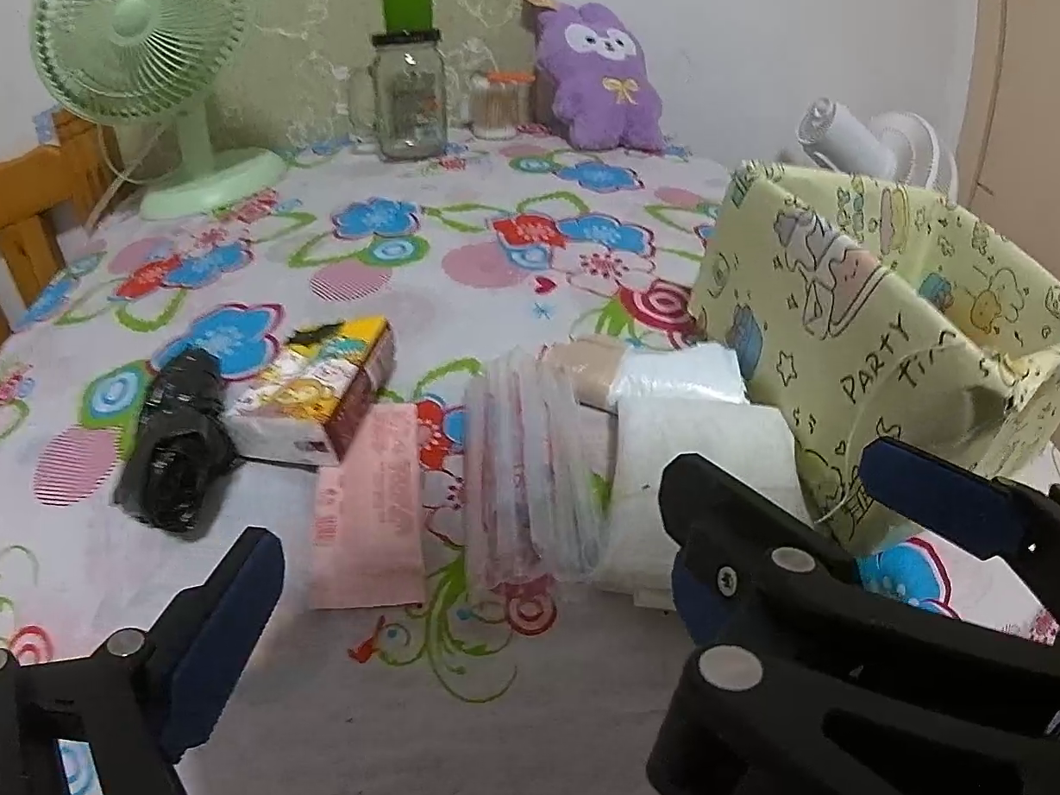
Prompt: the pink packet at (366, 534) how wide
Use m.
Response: 0.038 m.

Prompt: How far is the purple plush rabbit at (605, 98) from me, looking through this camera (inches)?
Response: 20.3 in.

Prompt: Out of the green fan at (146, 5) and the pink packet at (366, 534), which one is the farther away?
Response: The green fan.

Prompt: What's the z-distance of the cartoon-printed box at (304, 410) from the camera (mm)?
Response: 189 mm.

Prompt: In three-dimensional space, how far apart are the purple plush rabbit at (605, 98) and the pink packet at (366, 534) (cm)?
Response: 53.7 cm.

